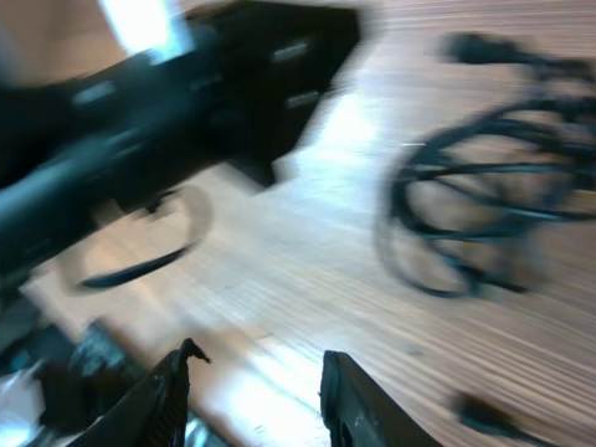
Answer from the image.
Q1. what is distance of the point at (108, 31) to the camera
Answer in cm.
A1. Somewhere near 65.3 cm.

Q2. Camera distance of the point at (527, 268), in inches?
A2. About 11.8 in.

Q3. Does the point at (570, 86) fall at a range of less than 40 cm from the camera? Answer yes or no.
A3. yes

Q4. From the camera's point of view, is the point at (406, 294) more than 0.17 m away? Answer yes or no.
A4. yes

